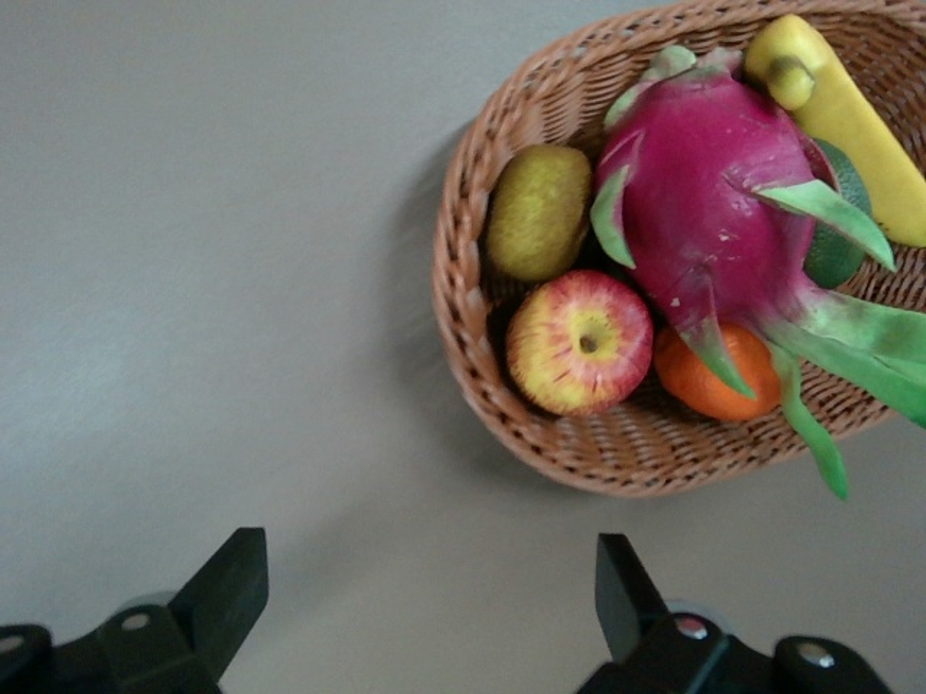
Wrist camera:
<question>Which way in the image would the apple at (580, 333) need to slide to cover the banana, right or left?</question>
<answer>Right</answer>
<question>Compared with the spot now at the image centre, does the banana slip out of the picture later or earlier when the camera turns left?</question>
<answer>Earlier</answer>
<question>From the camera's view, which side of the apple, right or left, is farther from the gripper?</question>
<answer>Right</answer>
